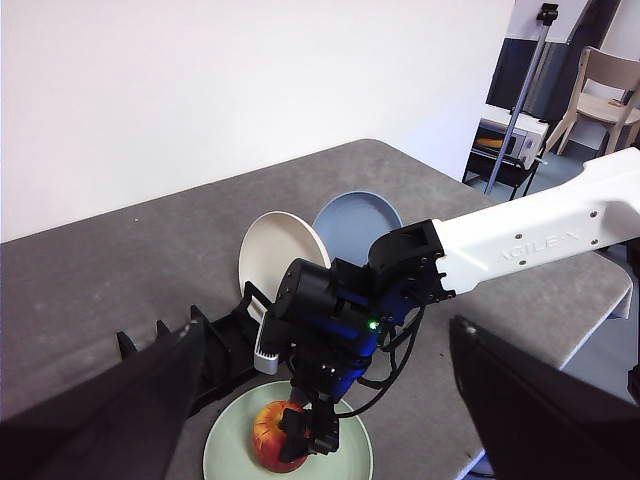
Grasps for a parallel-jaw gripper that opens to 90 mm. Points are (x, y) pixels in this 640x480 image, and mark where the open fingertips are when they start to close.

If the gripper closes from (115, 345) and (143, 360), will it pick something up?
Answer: Yes

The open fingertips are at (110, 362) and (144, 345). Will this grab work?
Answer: Yes

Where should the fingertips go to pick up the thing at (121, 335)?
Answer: [[115, 361], [139, 346]]

